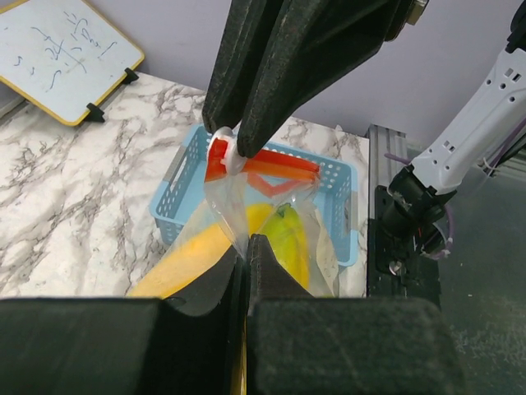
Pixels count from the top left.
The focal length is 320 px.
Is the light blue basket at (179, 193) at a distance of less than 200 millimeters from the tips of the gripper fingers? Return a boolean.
false
